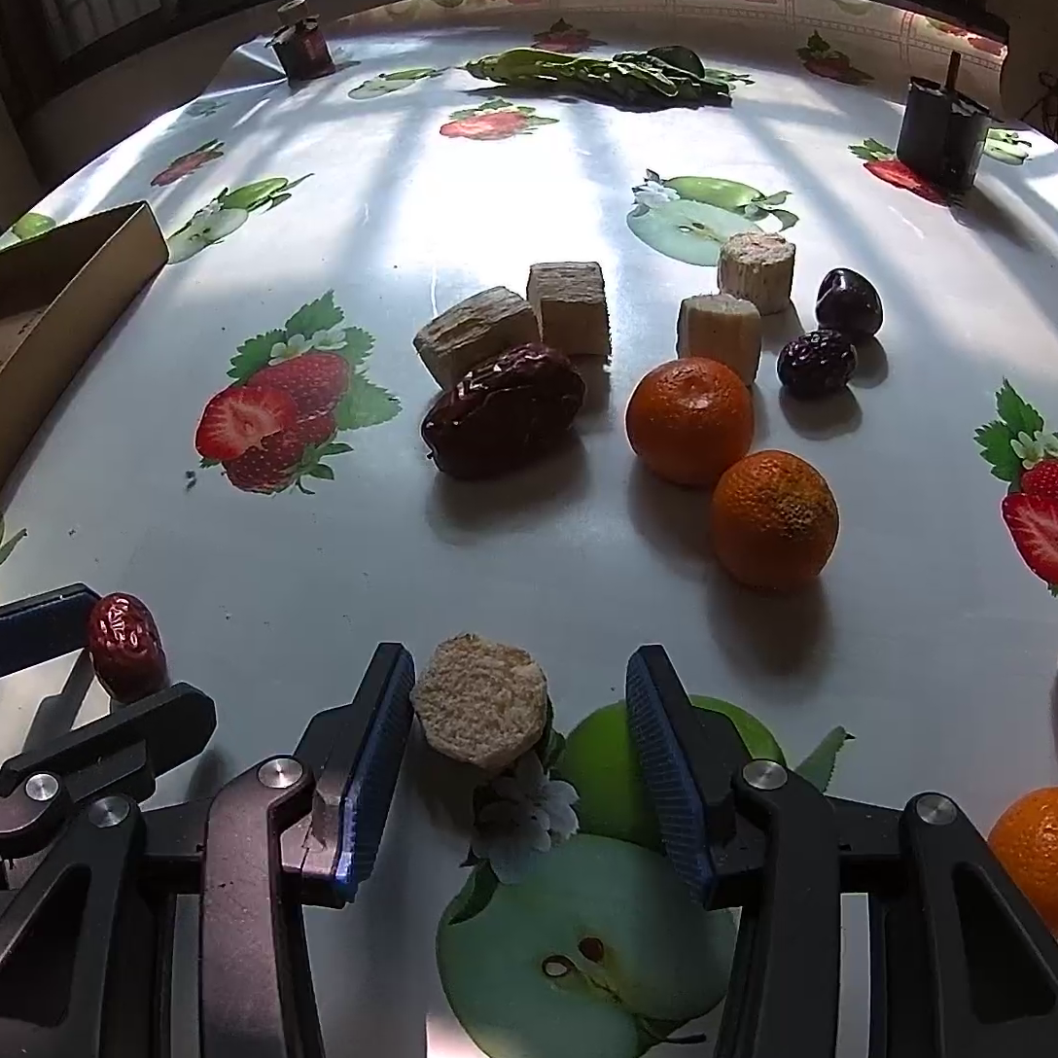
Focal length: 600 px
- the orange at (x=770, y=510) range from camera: 12 centimetres
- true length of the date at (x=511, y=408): 4 centimetres
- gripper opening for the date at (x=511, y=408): 3 centimetres
